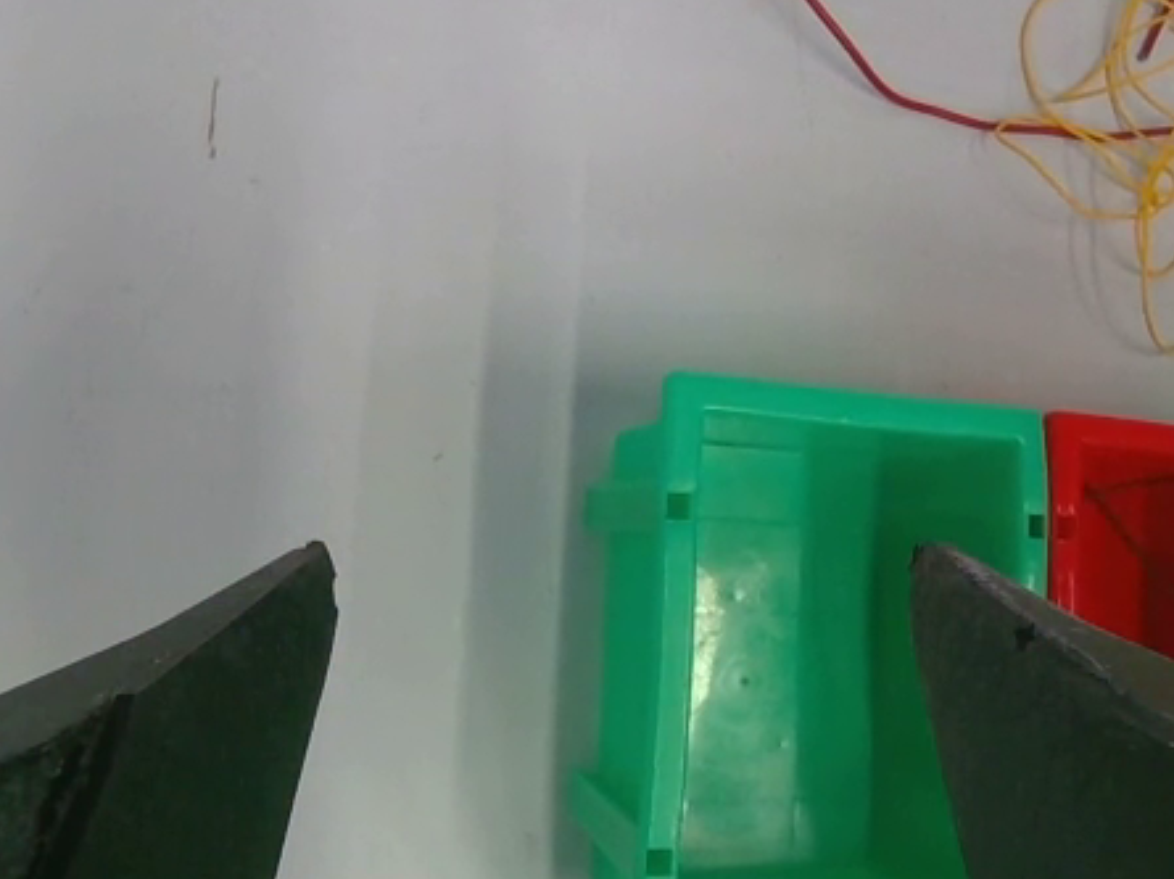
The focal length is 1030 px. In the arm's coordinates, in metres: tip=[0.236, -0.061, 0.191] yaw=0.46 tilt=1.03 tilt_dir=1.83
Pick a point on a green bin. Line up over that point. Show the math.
Green bin: pixel (763, 814)
Going straight down, the gripper lands at: (448, 561)
Gap right in the picture ≈ 0.106 m
Gap up in the picture ≈ -0.085 m
Picture right, in the arm's axes = (cos(yaw), sin(yaw)) = (cos(0.46), sin(0.46)) = (0.896, 0.444)
Picture up, in the arm's axes = (-sin(yaw), cos(yaw)) = (-0.444, 0.896)
Move = gap right × picture right + gap up × picture up = 0.106 × (0.896, 0.444) + (-0.085) × (-0.444, 0.896) = (0.133, -0.029) m
New position = tip + move = (0.236, -0.061) + (0.133, -0.029) = (0.369, -0.090) m
Length of the move = √(0.133² + (-0.029)²) = 0.136 m
Already lined up (within 0.02 m)? 0.136 ≥ 0.02, so no
